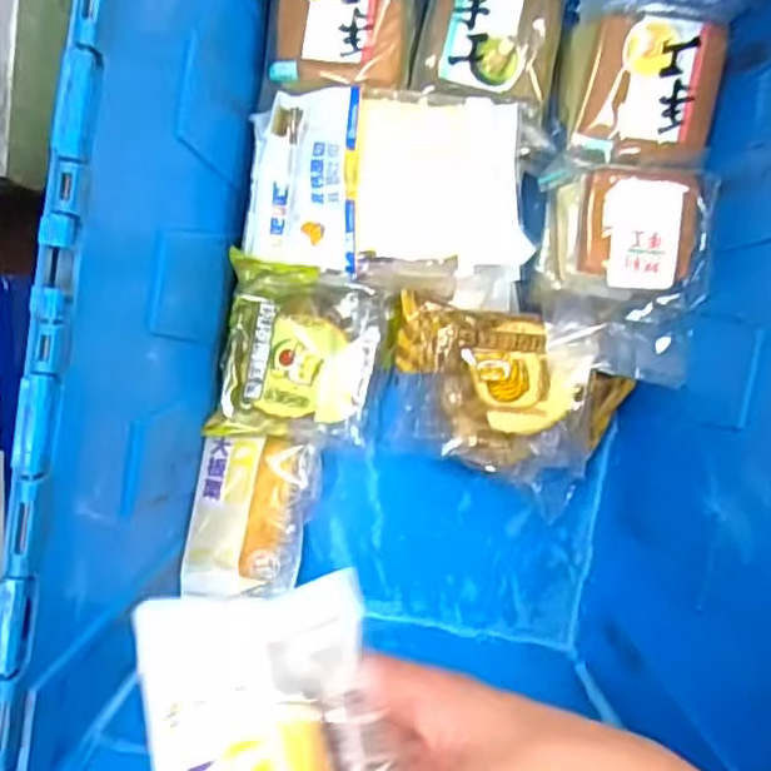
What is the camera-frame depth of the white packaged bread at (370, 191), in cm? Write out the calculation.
Edge pixels: (245, 222), (534, 248)
Real span across the line of sight ≈ 20.1 cm
Apparent span = √((534 − 245)² + (248 − 222)²) = 290 px
Focal length ≈ 820 px
Distance from the camera = focal length × real span / apparent span = 820 × 20.1 / 290 = 56.8 cm
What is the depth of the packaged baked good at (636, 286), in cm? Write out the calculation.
Edge pixels: (627, 166), (627, 378)
Real span across the line of sight ≈ 14.9 cm
Apparent span = 378 − 166 = 212 px
Distance from the camera = focal length × real span / apparent span = 820 × 14.9 / 212 = 57.6 cm
